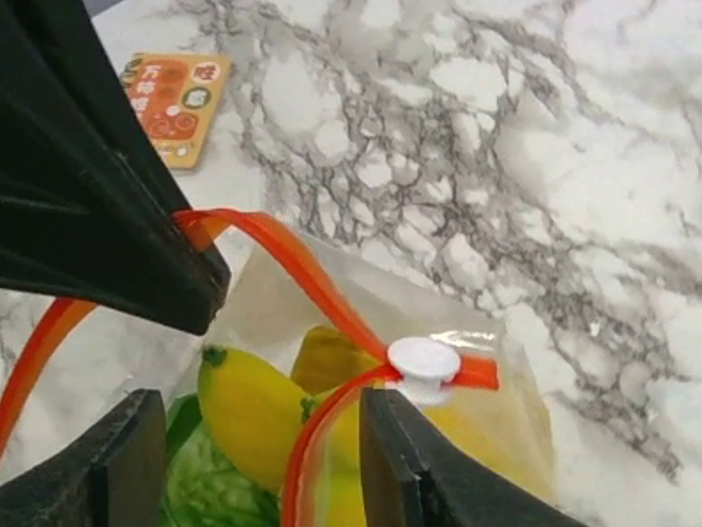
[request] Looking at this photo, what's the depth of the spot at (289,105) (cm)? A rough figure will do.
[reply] That's 56 cm.
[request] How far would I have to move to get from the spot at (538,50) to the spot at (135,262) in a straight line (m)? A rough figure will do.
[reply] Looks like 0.45 m.
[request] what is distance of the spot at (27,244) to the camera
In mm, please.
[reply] It's roughly 167 mm from the lens.
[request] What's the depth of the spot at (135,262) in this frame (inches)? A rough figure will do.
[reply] About 6 in from the camera.
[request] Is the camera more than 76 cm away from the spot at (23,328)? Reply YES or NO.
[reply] NO
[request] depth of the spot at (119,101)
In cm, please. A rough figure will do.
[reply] Maybe 16 cm.
